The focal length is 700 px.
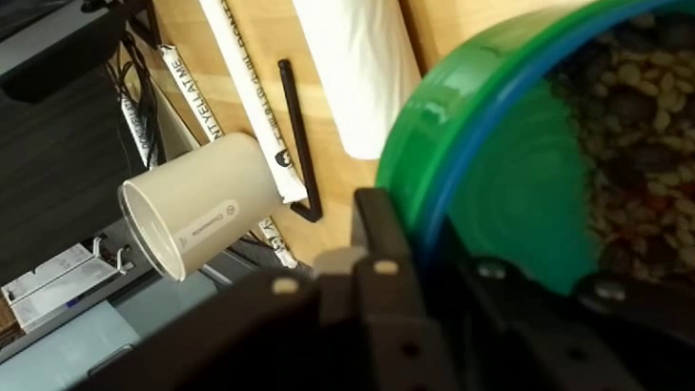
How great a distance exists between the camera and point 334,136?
0.529m

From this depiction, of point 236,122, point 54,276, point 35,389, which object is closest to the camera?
point 236,122

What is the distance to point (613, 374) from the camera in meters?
0.097

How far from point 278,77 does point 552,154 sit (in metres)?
0.367

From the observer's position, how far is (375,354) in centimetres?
9.7

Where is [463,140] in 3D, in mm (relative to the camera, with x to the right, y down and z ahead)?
(23, -11, 141)

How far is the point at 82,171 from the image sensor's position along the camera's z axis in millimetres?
955

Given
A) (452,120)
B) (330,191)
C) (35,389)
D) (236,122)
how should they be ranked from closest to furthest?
1. (452,120)
2. (330,191)
3. (236,122)
4. (35,389)

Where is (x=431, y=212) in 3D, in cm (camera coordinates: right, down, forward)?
(1.7, 0.3, 14.4)

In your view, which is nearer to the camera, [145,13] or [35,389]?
[145,13]

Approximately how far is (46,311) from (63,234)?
2.620m

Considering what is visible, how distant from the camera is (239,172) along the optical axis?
599 millimetres

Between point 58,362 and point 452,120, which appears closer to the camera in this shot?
point 452,120

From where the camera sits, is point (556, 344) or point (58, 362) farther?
point (58, 362)

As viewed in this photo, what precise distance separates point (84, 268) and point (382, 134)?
337.8 cm

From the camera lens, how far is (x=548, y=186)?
0.672ft

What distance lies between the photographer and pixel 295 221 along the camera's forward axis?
676 mm

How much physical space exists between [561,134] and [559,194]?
0.66 inches

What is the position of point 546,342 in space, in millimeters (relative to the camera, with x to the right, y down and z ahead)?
(28, 20, 102)

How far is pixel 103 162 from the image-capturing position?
96.7 centimetres

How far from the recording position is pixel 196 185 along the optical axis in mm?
578

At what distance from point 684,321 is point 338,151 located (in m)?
0.427

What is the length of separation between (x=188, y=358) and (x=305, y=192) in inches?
19.38
